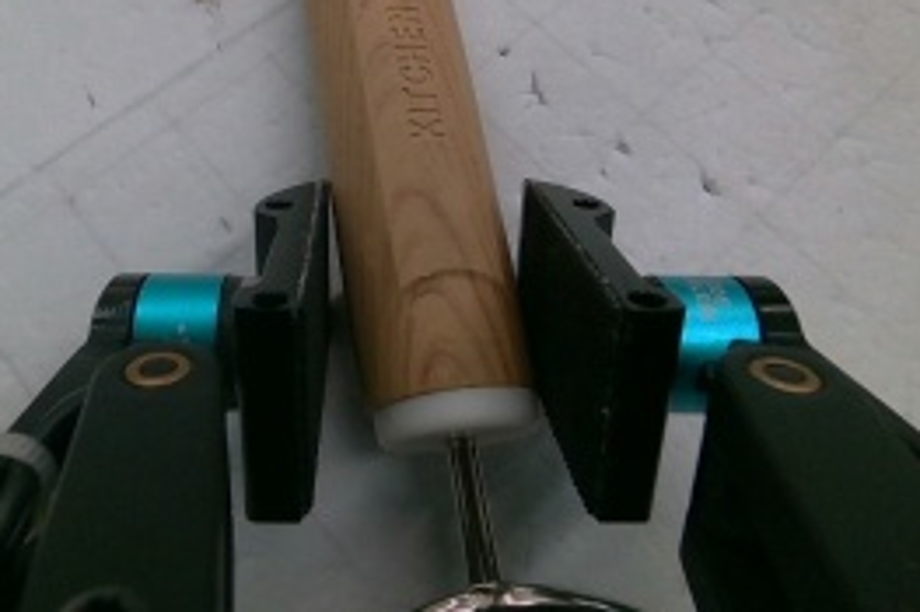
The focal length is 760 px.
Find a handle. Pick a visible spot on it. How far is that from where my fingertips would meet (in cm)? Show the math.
Where the fingertips would meet: at (418, 267), depth ≈ 11.4 cm
Handle: at (428, 267), depth ≈ 8.7 cm
Forward = object depth - fingertip depth = 8.7 - 11.4 = -2.7 cm
Right of the fingertips ≈ -0.1 cm
Down from the fingertips ≈ -0.2 cm
Total distance = √(forward² + right² + down²) = √((-2.7)² + (-0.1)² + (-0.2)²) = 2.7 cm
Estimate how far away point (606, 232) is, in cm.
8.9
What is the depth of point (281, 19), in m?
0.131
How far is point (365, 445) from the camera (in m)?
0.102
